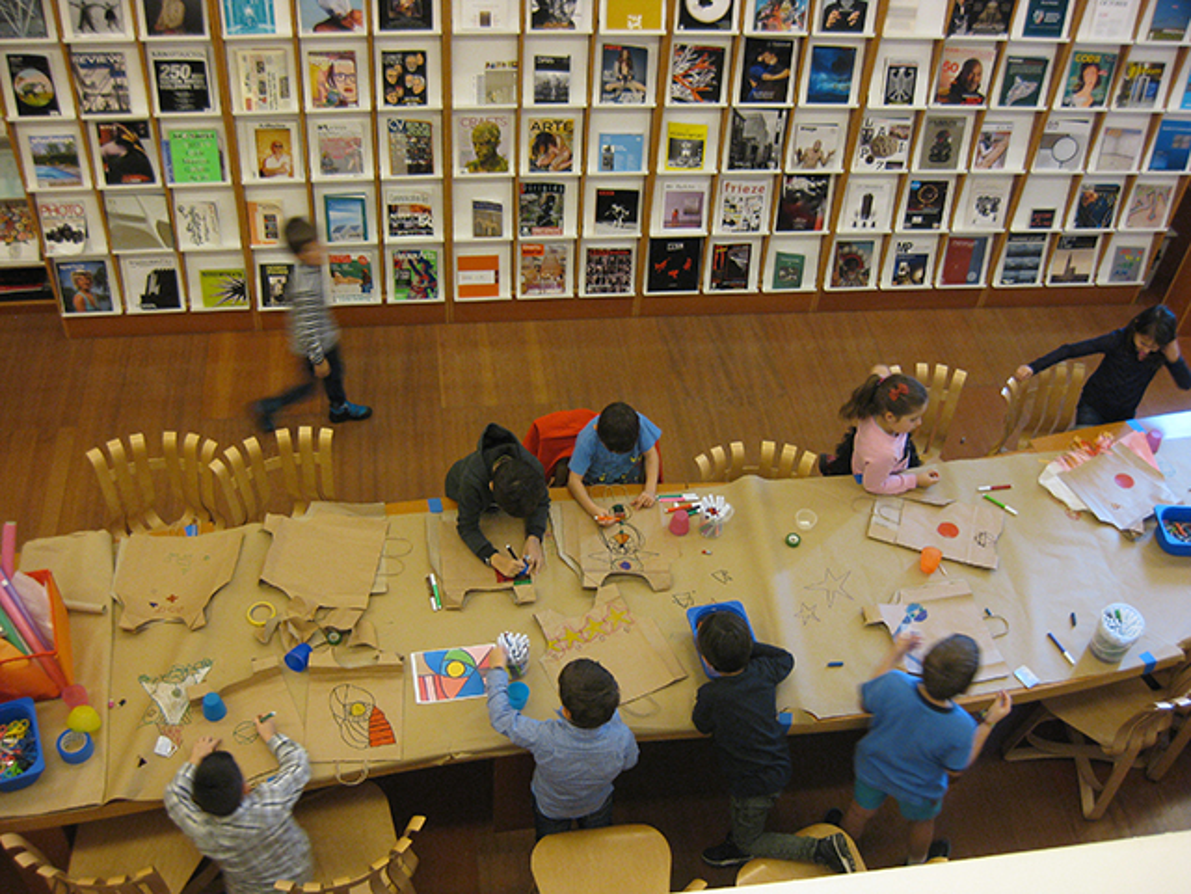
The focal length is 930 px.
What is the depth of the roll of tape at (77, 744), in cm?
276.4
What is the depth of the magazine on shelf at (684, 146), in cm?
544.3
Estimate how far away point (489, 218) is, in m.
5.504
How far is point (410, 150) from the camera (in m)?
5.219
